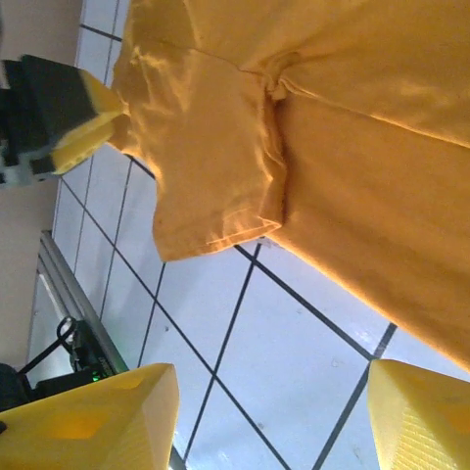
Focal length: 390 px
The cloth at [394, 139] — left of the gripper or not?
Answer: No
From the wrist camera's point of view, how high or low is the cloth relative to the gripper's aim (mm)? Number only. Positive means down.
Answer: -34
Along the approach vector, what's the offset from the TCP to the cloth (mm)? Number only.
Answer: 113
